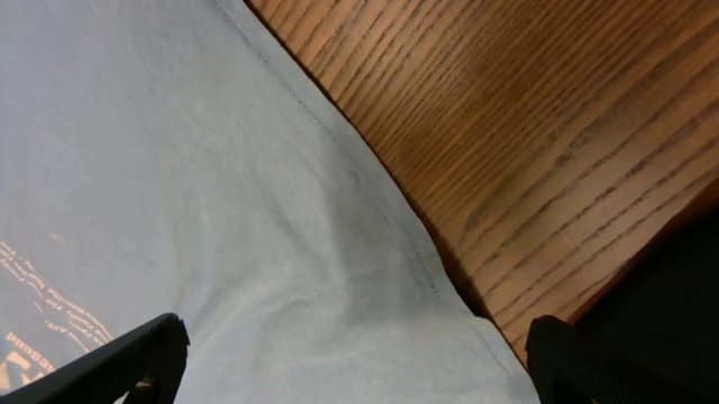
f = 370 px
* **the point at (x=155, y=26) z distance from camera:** 16.3 cm
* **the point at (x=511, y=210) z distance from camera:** 15.8 cm
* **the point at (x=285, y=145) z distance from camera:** 17.1 cm
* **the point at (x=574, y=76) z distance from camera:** 13.3 cm
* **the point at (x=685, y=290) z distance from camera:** 15.0 cm
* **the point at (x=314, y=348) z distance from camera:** 21.9 cm
